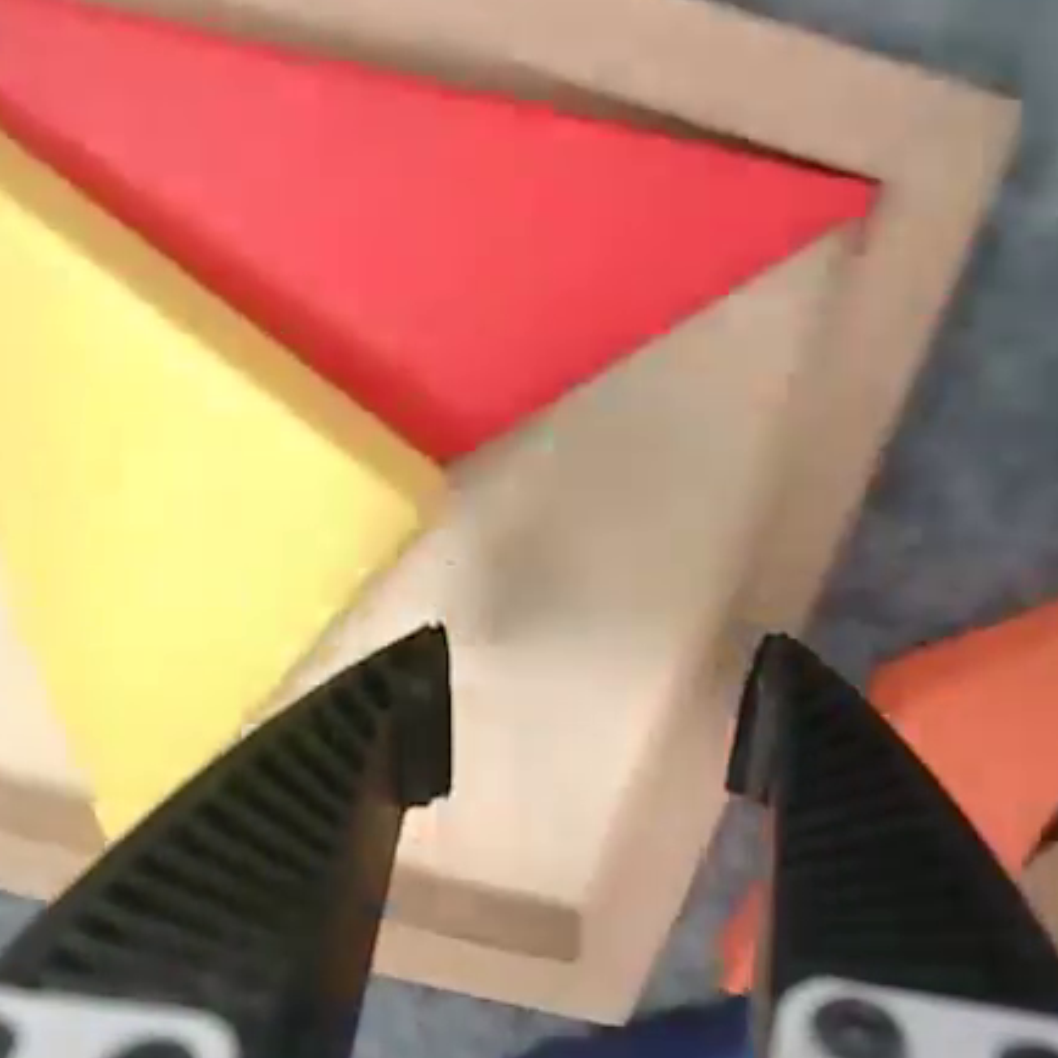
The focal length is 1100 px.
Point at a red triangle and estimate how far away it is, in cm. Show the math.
Location: (457, 252)
Opposite edges: (303, 357), (369, 69)
Size in the image = √((369 - 303)² + (357 - 69)²) = 295 px
True size ≈ 3.0 cm
Depth = focal length × true size / size in the image = 1100 × 3.0 / 295 = 11.2 cm
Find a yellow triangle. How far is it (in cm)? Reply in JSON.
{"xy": [181, 496], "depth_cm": 11.6}
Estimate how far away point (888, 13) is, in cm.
11.1
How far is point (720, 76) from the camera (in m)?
0.10
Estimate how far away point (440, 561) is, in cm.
13.1
